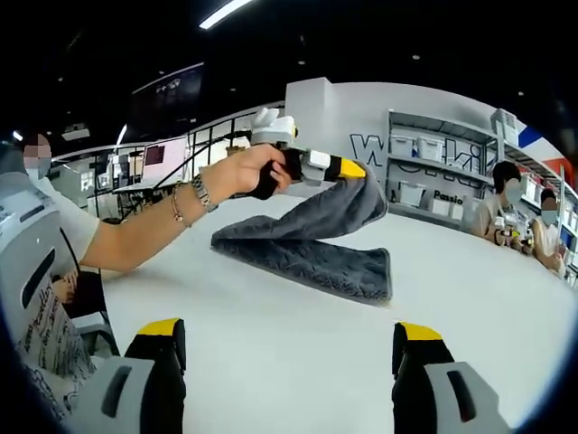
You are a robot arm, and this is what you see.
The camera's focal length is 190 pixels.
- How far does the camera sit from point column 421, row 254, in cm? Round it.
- 43 cm
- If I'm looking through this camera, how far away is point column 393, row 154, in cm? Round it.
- 184 cm
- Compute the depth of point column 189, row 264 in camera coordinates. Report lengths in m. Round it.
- 0.33 m
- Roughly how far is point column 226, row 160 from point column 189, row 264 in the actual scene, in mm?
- 205 mm
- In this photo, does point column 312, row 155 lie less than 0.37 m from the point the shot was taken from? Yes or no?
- yes
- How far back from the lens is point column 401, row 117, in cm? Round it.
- 175 cm
